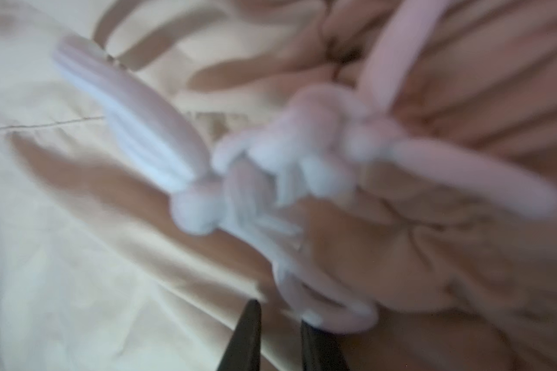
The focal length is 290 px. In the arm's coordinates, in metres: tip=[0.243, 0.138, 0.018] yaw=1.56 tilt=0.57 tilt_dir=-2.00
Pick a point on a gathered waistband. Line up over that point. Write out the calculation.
Gathered waistband: at (541, 33)
Spot straight below the gripper: (279, 311)
Offset right in the picture ≈ 0.052 m
Offset up in the picture ≈ 0.079 m
Picture right, in the arm's axes = (cos(yaw), sin(yaw)) = (cos(1.56), sin(1.56)) = (0.011, 1.000)
Picture up, in the arm's axes = (-sin(yaw), cos(yaw)) = (-1.000, 0.011)
Move = offset right * picture right + offset up * picture up = 0.052 * (0.011, 1.000) + 0.079 * (-1.000, 0.011) = (-0.078, 0.053) m
New position = tip + move = (0.243, 0.138) + (-0.078, 0.053) = (0.165, 0.191) m
Length of the move = sqrt((-0.078)^2 + 0.053^2) = 0.094 m
Lined up before the move (within 0.02 m)? 0.094 >= 0.02, so no
